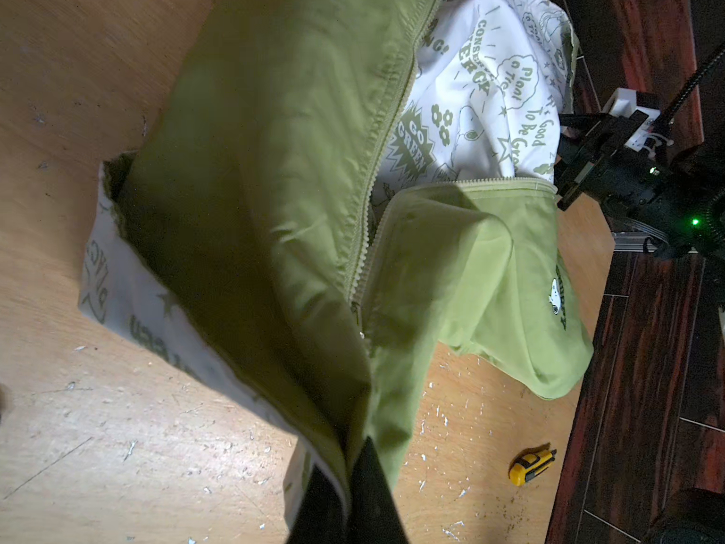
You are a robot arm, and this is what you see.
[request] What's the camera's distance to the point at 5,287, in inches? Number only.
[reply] 5.8
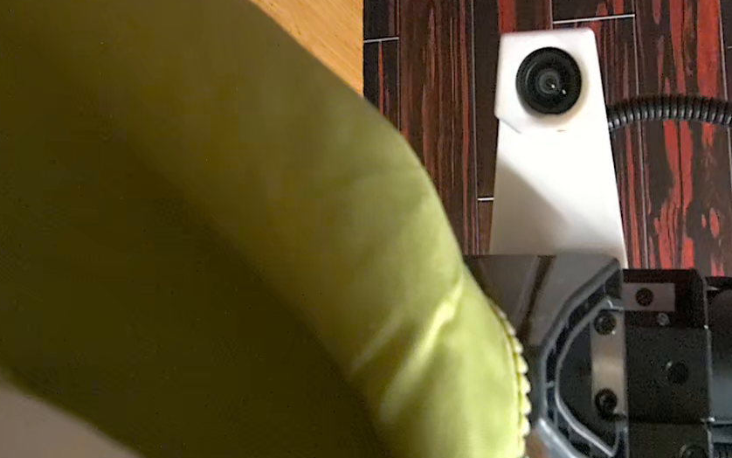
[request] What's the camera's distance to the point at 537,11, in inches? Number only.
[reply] 30.5
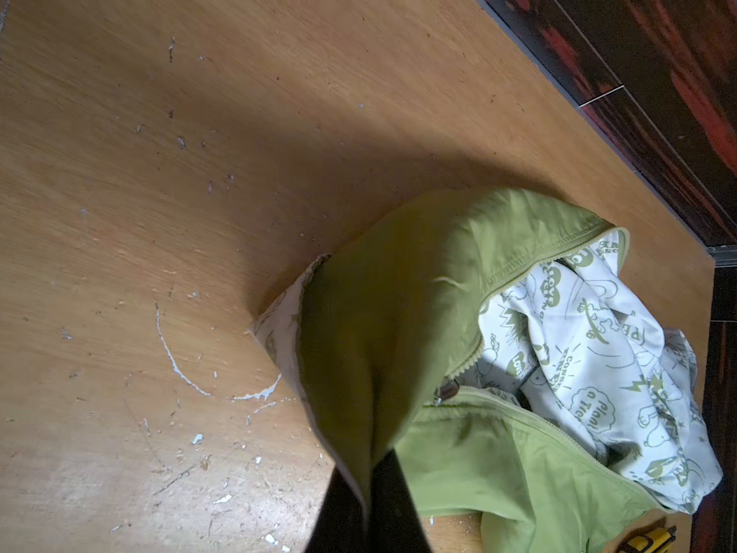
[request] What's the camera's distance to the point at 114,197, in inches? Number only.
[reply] 7.7
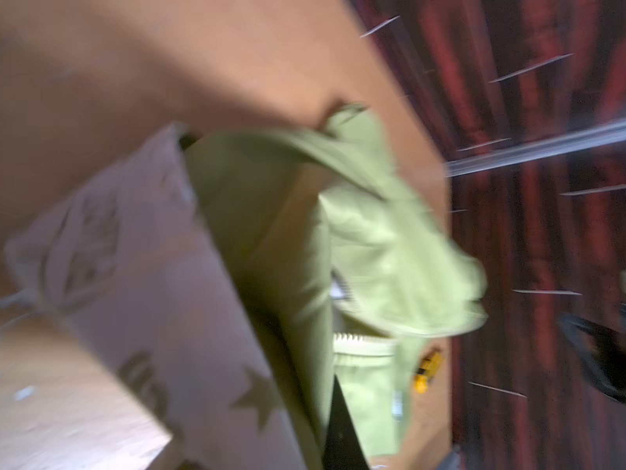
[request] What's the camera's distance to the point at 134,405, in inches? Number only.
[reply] 6.4
